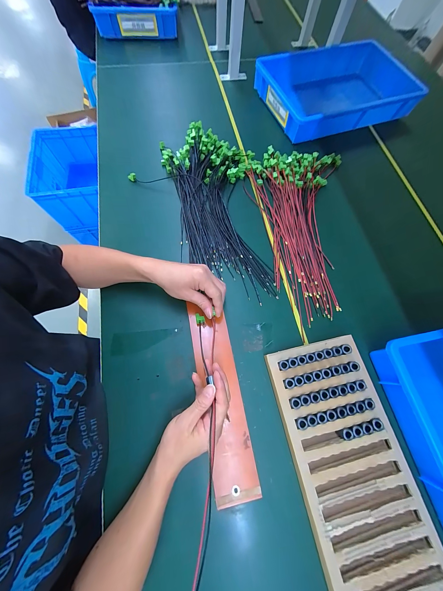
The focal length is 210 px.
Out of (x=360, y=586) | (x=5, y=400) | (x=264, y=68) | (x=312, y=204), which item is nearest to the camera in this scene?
(x=5, y=400)

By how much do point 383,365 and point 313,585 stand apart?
0.352 meters

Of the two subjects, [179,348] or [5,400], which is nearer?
[5,400]

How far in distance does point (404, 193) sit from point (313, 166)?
27.8 cm

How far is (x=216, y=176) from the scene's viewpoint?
54.6 cm

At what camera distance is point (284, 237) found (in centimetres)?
50.8

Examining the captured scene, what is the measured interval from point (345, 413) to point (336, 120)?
74.1cm

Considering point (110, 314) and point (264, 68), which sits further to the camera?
point (264, 68)

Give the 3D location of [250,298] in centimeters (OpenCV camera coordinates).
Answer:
(6.3, 0.6, 45.2)

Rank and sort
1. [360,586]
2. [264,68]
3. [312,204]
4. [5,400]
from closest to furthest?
[5,400]
[360,586]
[312,204]
[264,68]

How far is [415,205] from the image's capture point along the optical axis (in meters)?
0.585

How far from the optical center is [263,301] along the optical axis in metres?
0.450

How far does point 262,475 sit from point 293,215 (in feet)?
1.770

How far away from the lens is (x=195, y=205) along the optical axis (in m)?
0.516

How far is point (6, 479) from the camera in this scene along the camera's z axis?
183mm

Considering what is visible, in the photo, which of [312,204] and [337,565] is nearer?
[337,565]

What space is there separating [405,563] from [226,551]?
255 millimetres

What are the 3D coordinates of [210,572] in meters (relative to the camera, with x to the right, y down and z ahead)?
(-0.016, 0.412, 0.311)

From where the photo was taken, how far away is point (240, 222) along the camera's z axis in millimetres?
510

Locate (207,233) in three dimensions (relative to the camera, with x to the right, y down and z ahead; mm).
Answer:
(-33, -147, 494)

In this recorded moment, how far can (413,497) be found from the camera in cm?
31.9

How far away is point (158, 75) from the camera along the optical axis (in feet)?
2.414

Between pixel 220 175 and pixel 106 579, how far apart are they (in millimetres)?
728
